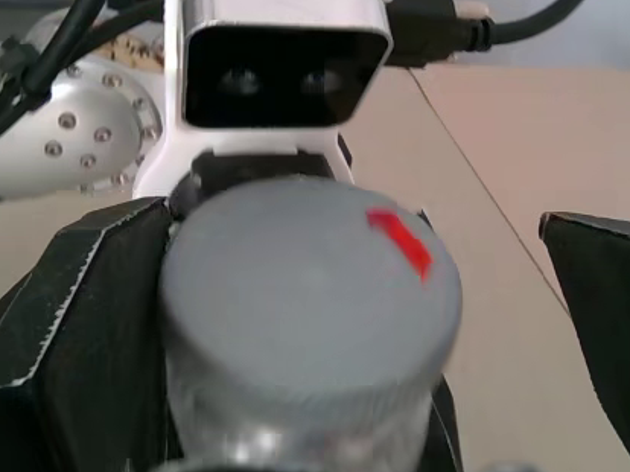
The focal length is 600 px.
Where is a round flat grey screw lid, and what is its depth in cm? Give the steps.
Position in the image: (311, 290)
Edge pixels: (162, 289), (460, 308)
Size in the image = sqrt((460 - 162)**2 + (308 - 289)**2) = 299 px
Actual size ~ 4.4 cm
Depth = focal length * actual size / size in the image = 600 * 4.4 / 299 = 8.8 cm
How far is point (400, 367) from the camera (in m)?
0.080
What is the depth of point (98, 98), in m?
0.202
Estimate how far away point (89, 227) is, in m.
0.076
